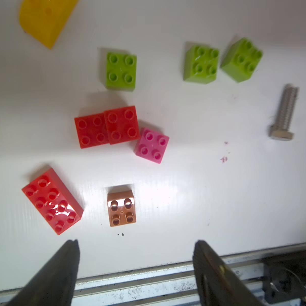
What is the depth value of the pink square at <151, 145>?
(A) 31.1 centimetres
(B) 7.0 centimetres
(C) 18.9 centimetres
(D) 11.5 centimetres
C
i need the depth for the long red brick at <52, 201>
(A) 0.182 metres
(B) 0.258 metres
A
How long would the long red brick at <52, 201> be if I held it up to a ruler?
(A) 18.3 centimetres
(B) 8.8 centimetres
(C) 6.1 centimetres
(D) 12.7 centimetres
C
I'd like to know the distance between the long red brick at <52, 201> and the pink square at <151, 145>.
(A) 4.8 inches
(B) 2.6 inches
A
